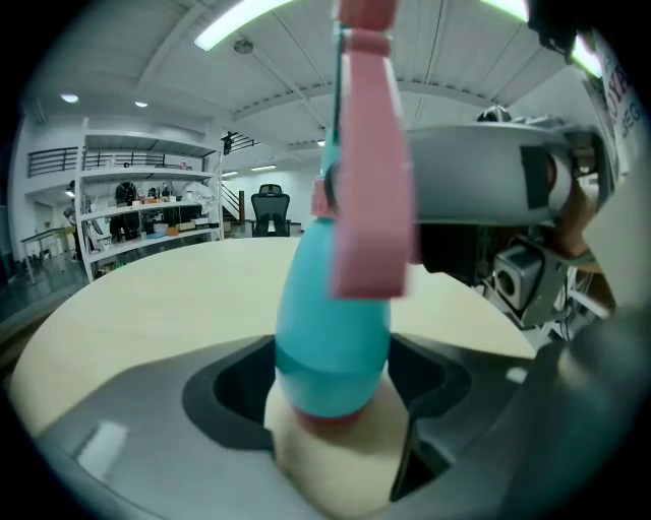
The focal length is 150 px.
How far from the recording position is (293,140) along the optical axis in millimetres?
3585

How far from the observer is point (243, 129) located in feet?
8.264

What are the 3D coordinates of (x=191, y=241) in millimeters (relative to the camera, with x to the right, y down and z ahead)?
(-2375, -334, 2114)

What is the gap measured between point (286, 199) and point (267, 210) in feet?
1.034

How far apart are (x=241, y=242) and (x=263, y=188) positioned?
1.642 metres

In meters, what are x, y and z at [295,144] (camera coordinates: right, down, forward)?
(-0.997, -3.422, 3.829)

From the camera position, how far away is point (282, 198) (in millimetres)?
1971

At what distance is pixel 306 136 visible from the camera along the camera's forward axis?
3358mm

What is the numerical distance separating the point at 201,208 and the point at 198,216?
139mm

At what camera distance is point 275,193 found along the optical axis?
191.4cm

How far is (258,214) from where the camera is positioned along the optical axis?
201.2 cm

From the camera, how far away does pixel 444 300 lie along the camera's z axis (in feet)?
0.904

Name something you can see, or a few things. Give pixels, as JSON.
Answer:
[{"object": "spray bottle", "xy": [331, 334]}]

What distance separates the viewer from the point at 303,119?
8.344 ft
